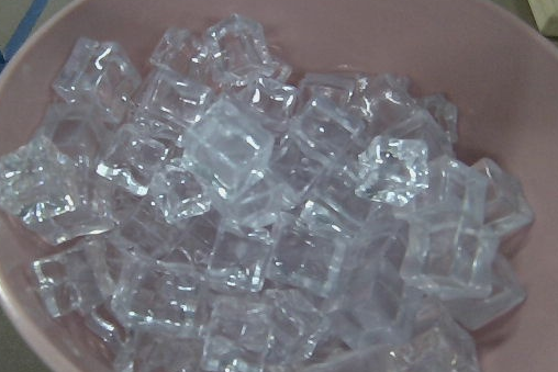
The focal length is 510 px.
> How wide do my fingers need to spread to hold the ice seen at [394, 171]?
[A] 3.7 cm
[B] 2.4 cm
B
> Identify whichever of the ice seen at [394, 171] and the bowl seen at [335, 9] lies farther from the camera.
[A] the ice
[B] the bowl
B
